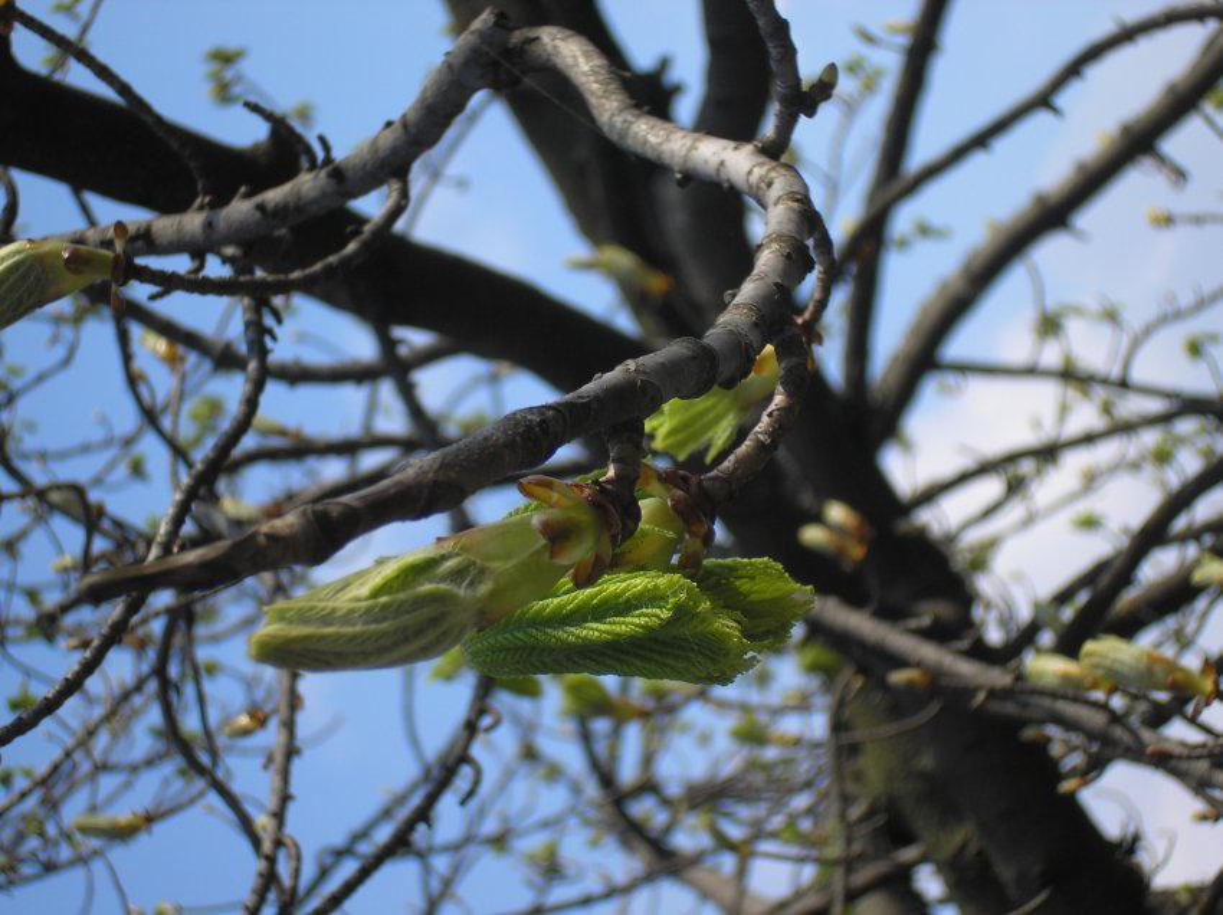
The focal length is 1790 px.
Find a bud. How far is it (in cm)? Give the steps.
Position in the image: (439, 589)
Opposite edges: (255, 658), (606, 520)
Size in the image = √((606 − 255)² + (658 − 520)²) = 377 px
Physical size ≈ 6.2 cm
Distance = focal length × physical size ÷ size in the image = 1790 × 6.2 ÷ 377 = 29.4 cm
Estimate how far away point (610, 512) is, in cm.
30.7
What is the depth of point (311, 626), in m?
0.285
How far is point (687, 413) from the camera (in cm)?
43.6
